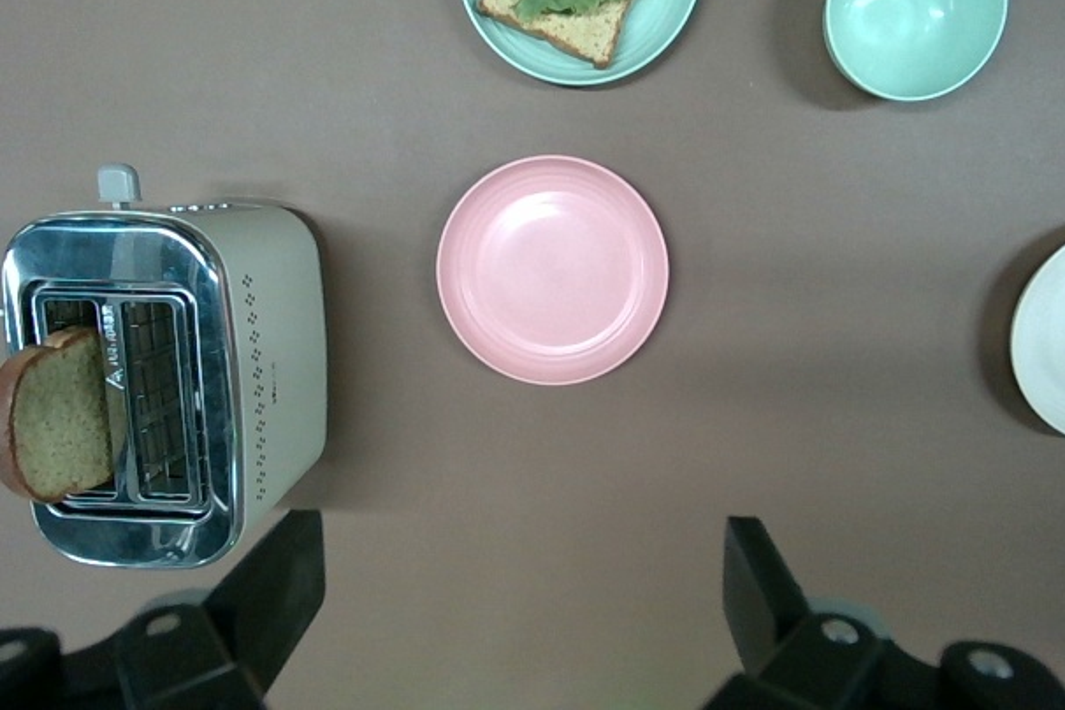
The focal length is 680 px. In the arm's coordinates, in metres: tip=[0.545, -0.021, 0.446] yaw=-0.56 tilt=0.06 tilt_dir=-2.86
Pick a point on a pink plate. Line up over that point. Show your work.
Pink plate: at (552, 253)
Spot straight below the gripper: (576, 299)
Offset right in the picture ≈ -0.020 m
Offset up in the picture ≈ 0.041 m
Picture right, in the arm's axes = (cos(yaw), sin(yaw)) = (cos(-0.56), sin(-0.56)) = (0.847, -0.531)
Picture up, in the arm's axes = (-sin(yaw), cos(yaw)) = (0.531, 0.847)
Move = offset right · picture right + offset up · picture up = -0.020 · (0.847, -0.531) + 0.041 · (0.531, 0.847) = (0.005, 0.045) m
Goal = tip + move = (0.545, -0.021) + (0.005, 0.045) = (0.550, 0.024) m
Distance to move = √(0.005² + 0.045²) = 0.045 m
Lined up already (within 0.02 m)? 0.045 ≥ 0.02, so no
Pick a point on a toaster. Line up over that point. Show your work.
Toaster: at (201, 296)
Spot straight below the gripper: (576, 299)
Offset right in the picture ≈ -0.238 m
Offset up in the picture ≈ 0.030 m
Picture right, in the arm's axes = (cos(yaw), sin(yaw)) = (cos(-0.56), sin(-0.56)) = (0.847, -0.531)
Picture up, in the arm's axes = (-sin(yaw), cos(yaw)) = (0.531, 0.847)
Move = offset right · picture right + offset up · picture up = -0.238 · (0.847, -0.531) + 0.030 · (0.531, 0.847) = (-0.186, 0.152) m
Goal = tip + move = (0.545, -0.021) + (-0.186, 0.152) = (0.359, 0.131) m
Distance to move = √((-0.186)² + 0.152²) = 0.240 m
Lined up already (within 0.02 m)? 0.240 ≥ 0.02, so no
